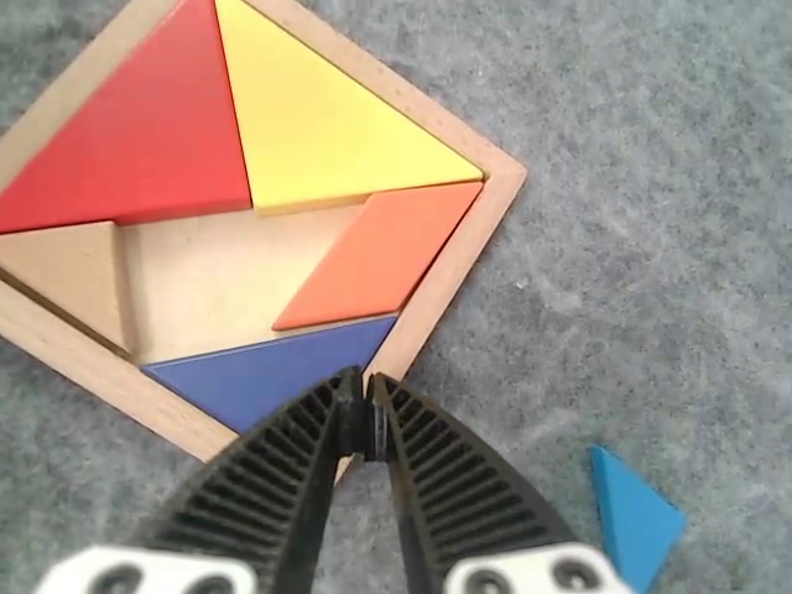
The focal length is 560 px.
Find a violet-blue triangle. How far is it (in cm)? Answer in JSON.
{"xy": [266, 373], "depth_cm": 14.9}
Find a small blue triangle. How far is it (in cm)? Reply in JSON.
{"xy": [634, 512], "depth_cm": 16.8}
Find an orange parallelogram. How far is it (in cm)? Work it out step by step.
Location: (378, 254)
Edge pixels: (343, 230), (416, 285)
Size in pixels = sqrt((416 - 343)^2 + (285 - 230)^2) = 91 px
True size ≈ 2.6 cm
Distance = focal length * true size / size in pixels = 560 * 2.6 / 91 = 16.0 cm
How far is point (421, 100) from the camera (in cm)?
17.1
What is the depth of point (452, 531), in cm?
8.3
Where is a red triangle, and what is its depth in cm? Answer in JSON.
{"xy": [137, 137], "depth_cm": 15.0}
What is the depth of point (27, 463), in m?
0.14
